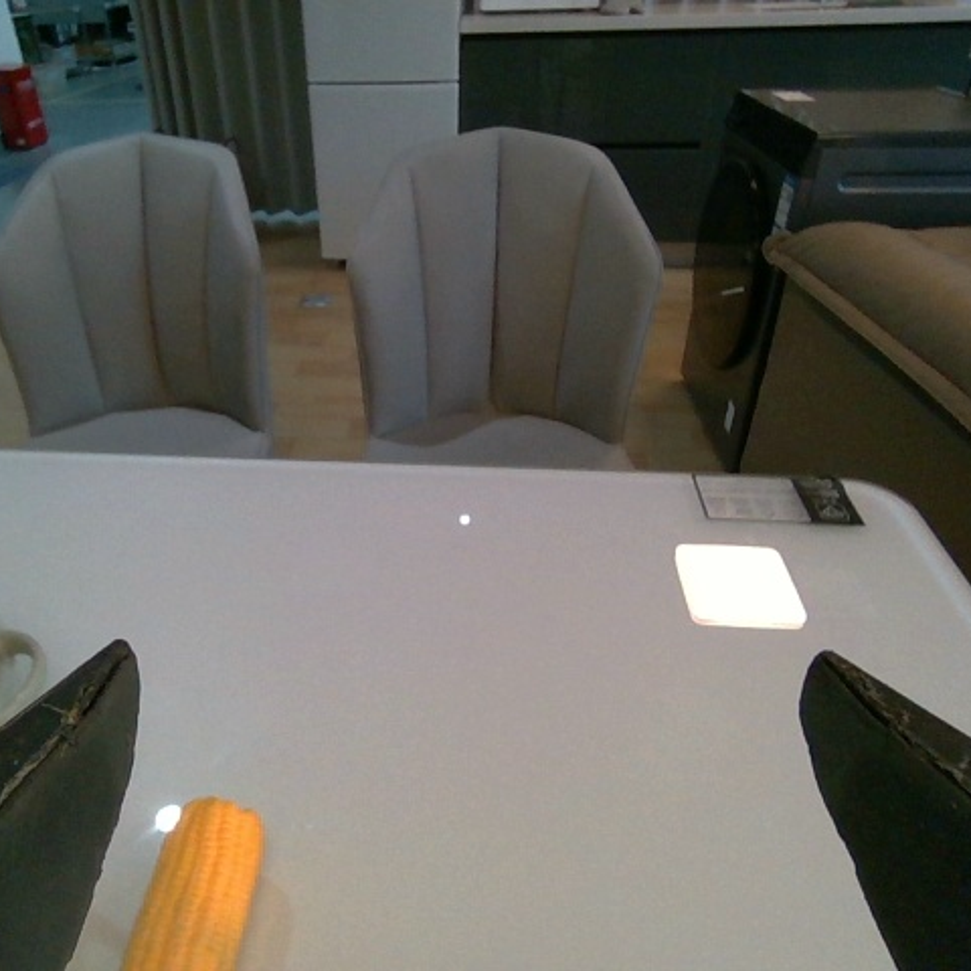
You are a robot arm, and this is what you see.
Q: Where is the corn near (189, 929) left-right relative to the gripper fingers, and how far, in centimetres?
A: 10.5 cm left to line up with the corn near (189, 929).
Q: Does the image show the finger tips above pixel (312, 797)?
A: Yes.
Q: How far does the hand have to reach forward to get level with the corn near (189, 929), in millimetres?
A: About 137 mm along the axis.
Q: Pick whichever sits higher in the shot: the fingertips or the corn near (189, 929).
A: The fingertips are higher in the shot.
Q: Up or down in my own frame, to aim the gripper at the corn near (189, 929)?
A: To aim directly at the corn near (189, 929), the end effector must shift, in its own frame, down.
